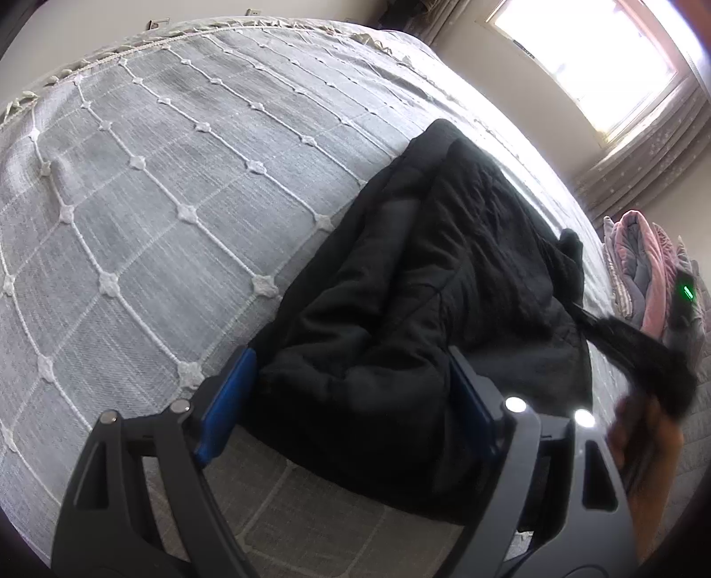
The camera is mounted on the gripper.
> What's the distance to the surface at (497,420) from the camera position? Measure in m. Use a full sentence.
From the lens, the surface at (497,420) is about 0.068 meters away.
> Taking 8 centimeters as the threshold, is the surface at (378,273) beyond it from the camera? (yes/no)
Yes
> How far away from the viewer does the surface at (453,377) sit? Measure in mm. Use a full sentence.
Along the camera's viewing axis, the surface at (453,377) is 103 millimeters out.
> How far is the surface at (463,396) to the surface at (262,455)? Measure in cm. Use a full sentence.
As the crow flies, the surface at (463,396) to the surface at (262,455) is 10.0 centimeters.
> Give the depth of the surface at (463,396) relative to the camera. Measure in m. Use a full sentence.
Along the camera's viewing axis, the surface at (463,396) is 0.092 meters out.
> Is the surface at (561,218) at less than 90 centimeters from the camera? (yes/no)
Yes
